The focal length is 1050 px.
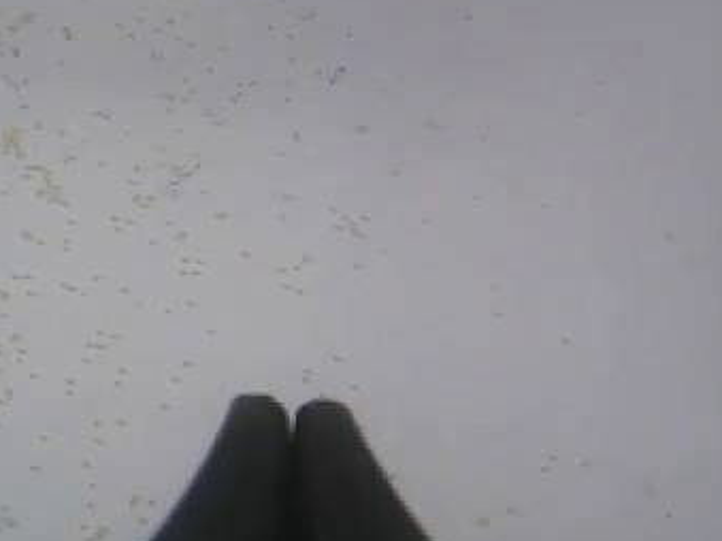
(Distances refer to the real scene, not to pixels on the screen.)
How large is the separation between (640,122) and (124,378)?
205 mm

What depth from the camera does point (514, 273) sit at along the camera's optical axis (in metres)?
0.372

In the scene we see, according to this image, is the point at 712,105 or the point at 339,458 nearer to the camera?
the point at 339,458

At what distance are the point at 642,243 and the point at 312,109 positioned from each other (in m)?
0.127

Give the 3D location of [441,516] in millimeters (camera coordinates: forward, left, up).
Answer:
(353, -27, -81)

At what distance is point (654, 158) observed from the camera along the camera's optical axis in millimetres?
385

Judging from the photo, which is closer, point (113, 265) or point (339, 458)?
point (339, 458)

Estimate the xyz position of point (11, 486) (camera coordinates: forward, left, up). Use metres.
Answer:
(0.342, 0.115, -0.071)

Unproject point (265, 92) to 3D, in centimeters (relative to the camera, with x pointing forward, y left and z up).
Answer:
(37.7, 3.5, 6.5)

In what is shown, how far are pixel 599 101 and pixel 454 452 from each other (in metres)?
0.138

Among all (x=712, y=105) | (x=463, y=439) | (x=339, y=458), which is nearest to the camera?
(x=339, y=458)

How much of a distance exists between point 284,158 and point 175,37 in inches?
2.39

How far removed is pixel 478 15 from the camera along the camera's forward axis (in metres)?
0.391

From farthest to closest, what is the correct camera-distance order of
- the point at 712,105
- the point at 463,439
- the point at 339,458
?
the point at 712,105 > the point at 463,439 > the point at 339,458

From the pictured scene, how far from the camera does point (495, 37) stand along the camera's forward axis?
1.278 feet

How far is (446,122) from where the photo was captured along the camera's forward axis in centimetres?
38.1

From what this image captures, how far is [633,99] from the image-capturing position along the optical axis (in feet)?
1.278

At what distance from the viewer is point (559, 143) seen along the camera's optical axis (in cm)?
38.4

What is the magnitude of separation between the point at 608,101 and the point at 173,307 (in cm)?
17.4

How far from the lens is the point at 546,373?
36.6 cm

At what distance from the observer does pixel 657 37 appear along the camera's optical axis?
0.395 m

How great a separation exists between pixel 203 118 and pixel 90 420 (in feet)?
0.371

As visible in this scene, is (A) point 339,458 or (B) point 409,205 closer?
(A) point 339,458
